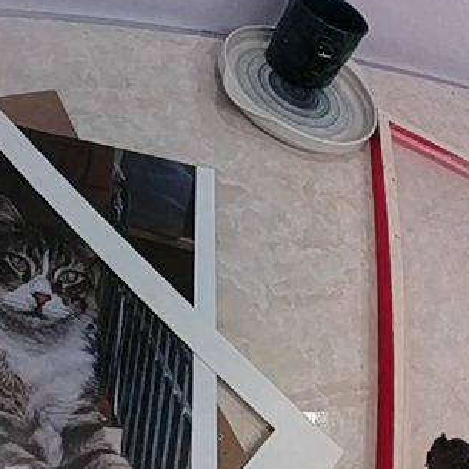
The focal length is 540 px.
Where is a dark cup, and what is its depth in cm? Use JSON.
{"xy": [319, 34], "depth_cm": 51.4}
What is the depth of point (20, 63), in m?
0.470
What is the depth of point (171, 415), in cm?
32.2
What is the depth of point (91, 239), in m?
0.380
